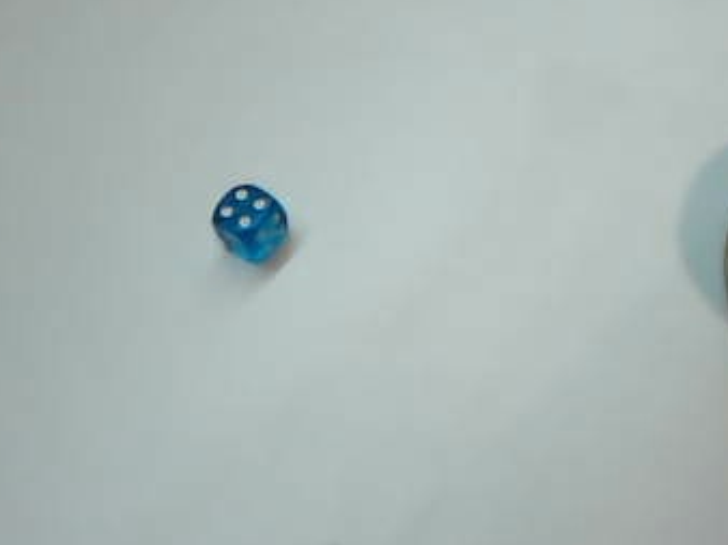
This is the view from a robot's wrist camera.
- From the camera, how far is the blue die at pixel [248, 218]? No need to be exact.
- 8 inches
